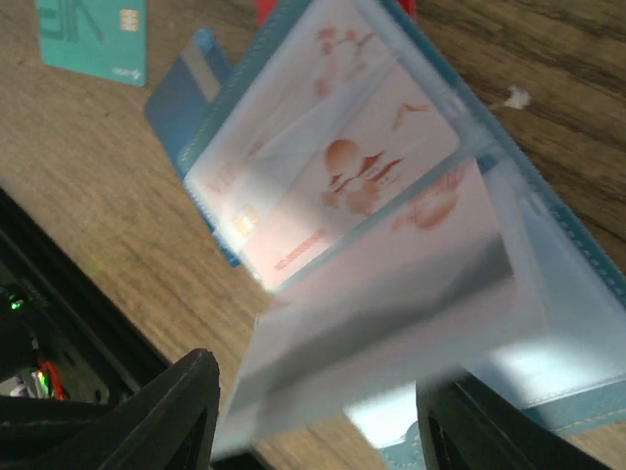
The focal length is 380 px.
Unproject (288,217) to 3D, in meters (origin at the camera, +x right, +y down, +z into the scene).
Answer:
(-0.008, -0.006, 0.132)

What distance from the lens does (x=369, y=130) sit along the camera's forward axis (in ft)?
0.359

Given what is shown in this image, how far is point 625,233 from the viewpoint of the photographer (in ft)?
0.313

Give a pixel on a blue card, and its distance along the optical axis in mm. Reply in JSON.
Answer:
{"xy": [192, 92], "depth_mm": 158}

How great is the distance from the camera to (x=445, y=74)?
0.100m

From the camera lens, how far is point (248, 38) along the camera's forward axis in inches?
5.41

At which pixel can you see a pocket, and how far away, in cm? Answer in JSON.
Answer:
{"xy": [332, 186], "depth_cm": 12.0}

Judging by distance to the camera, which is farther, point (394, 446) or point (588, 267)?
point (394, 446)

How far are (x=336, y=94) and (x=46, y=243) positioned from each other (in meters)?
0.256

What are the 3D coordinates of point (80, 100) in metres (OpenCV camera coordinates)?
(-0.121, -0.071, 0.199)

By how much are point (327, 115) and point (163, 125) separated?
0.092 metres

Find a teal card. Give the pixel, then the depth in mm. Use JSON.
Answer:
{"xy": [92, 33], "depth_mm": 180}

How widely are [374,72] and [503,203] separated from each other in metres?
0.049

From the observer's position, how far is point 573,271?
94 mm

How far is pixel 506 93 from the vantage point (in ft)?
0.332

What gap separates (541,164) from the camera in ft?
0.332

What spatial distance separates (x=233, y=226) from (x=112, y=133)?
3.86 inches

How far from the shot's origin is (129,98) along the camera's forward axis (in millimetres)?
179

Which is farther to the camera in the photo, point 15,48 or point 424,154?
point 15,48

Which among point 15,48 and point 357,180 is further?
point 15,48
